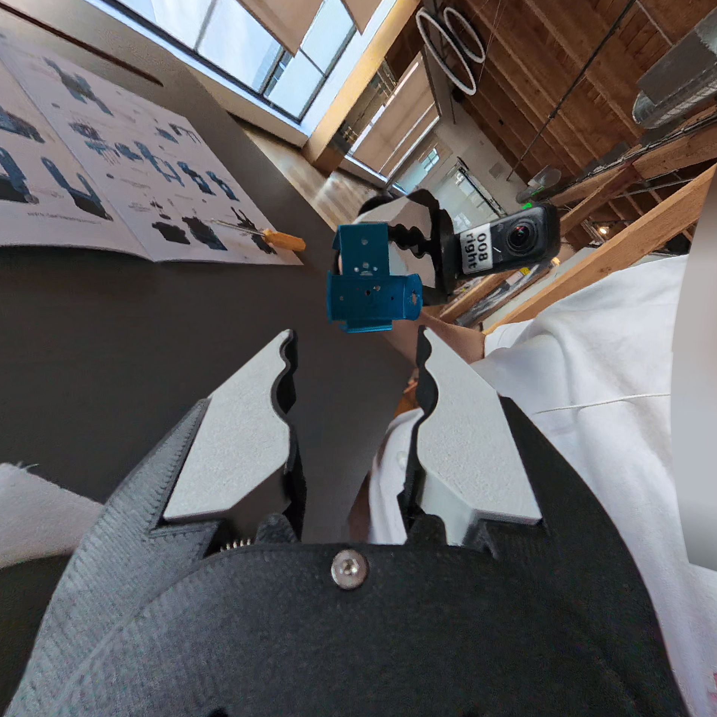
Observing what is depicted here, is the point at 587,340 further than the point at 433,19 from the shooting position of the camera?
No

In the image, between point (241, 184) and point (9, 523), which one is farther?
point (241, 184)

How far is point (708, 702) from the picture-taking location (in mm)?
110

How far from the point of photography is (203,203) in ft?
1.13

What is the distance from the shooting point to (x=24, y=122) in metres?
0.22

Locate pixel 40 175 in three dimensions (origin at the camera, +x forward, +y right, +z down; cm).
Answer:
(20.4, -21.5, -12.3)

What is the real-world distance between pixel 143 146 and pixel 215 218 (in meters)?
0.10

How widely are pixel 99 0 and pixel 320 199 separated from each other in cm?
257.2

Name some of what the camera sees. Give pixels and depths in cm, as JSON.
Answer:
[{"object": "blue bracket assembly", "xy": [369, 285], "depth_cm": 15.1}, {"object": "orange-handled screwdriver", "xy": [283, 240], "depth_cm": 39.9}, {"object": "open instruction sheet", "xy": [115, 160], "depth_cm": 28.0}]

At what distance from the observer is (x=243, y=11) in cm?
343.5

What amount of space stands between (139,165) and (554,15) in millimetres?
4759

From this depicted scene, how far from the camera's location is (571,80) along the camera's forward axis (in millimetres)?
3828

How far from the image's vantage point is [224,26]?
3.45m

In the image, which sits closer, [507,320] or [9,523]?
[9,523]

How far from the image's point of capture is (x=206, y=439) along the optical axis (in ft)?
0.26

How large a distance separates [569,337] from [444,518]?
0.26m

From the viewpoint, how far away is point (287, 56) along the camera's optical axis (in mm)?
4244

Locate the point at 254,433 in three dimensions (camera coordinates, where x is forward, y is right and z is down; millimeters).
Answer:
(80, -28, 20)
